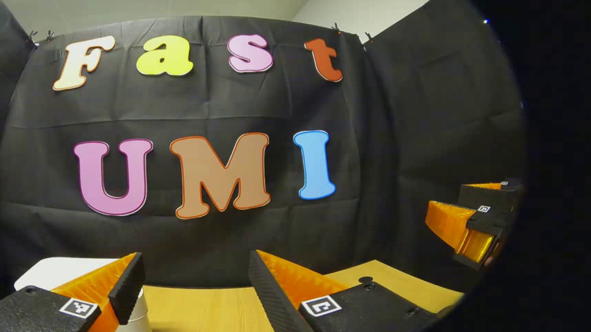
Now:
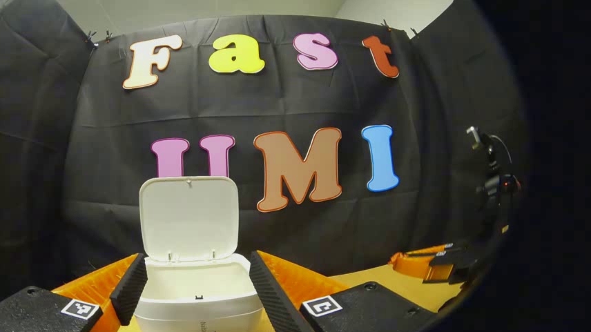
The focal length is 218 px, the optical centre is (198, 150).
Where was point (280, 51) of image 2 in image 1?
[212, 53]
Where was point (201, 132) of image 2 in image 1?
[121, 136]
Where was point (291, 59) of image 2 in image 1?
[222, 61]
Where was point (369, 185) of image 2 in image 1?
[301, 193]
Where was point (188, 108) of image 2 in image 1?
[111, 110]
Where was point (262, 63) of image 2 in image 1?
[190, 65]
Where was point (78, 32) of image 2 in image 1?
[19, 32]
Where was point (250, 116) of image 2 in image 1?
[172, 120]
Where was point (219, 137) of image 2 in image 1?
[137, 140]
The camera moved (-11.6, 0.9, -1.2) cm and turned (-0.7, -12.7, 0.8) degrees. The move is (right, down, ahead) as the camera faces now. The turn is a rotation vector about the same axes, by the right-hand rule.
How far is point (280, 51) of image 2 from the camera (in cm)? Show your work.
Same point in image 1: (212, 53)
Lens distortion: too large to triangulate
Depth by eye ≈ 77.4 cm
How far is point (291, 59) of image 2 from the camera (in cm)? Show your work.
Same point in image 1: (222, 61)
Lens distortion: too large to triangulate
Depth by eye ≈ 75.4 cm
